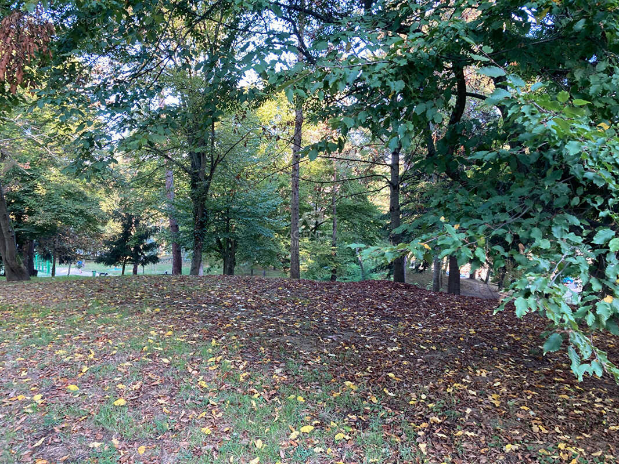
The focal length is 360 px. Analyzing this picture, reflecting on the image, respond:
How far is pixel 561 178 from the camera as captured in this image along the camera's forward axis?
2.55m

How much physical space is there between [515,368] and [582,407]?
0.71 m

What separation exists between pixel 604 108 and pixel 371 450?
298 centimetres

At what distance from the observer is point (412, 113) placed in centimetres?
275

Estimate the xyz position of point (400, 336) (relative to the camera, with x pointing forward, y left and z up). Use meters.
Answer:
(4.68, -1.19, -1.36)

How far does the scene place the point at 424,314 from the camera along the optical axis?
5703mm

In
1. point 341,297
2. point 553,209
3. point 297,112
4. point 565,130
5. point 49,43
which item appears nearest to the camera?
point 565,130

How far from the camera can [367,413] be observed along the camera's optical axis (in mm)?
3037

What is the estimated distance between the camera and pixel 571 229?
2.81m

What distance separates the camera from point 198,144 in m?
9.17

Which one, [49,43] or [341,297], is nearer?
[49,43]

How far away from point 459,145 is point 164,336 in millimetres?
3862

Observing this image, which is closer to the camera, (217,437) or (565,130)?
(565,130)

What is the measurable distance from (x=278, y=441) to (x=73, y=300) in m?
4.96

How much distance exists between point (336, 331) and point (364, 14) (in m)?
3.87

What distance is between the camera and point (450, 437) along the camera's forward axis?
278cm

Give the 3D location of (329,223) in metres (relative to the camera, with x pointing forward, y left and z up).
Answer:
(16.16, -0.90, 0.41)

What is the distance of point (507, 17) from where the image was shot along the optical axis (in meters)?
2.66

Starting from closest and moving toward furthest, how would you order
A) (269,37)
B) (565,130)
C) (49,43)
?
(565,130), (269,37), (49,43)

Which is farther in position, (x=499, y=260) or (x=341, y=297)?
(x=341, y=297)

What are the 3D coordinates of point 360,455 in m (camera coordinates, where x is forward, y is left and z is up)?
(2.57, -0.36, -1.61)

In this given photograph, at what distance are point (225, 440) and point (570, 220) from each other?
270cm

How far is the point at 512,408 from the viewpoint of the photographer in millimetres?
3135
